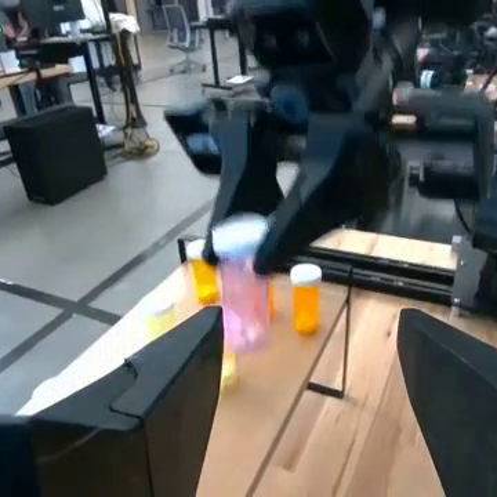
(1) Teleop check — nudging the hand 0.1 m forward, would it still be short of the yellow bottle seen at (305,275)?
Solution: yes
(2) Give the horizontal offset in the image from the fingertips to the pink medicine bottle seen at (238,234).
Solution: About 2.7 cm to the left, I think.
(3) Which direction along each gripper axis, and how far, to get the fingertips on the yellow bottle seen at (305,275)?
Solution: Move the gripper 1.2 cm to the right, 9.4 cm down and 25.7 cm forward.
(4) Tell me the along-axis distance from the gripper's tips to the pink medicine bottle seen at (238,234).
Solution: The pink medicine bottle seen at (238,234): 8.2 cm.
